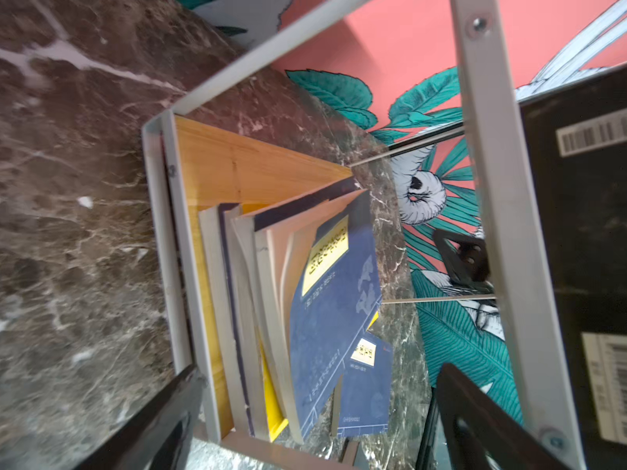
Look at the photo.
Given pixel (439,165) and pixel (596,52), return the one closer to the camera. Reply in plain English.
For pixel (439,165) versus pixel (596,52), closer to the camera is pixel (596,52).

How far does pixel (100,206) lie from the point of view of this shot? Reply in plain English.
From the look of it, pixel (100,206) is 6.4 inches from the camera.

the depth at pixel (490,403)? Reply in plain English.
Pixel (490,403) sits 2.9 inches from the camera.

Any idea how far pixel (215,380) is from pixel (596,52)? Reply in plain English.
Measured point to point, pixel (215,380) and pixel (596,52) are 32.8 inches apart.

